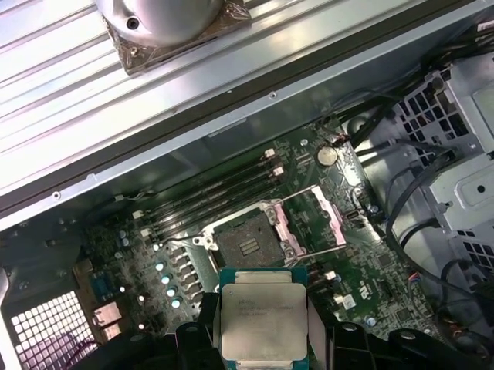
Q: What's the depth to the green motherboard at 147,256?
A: 32.0 centimetres from the camera.
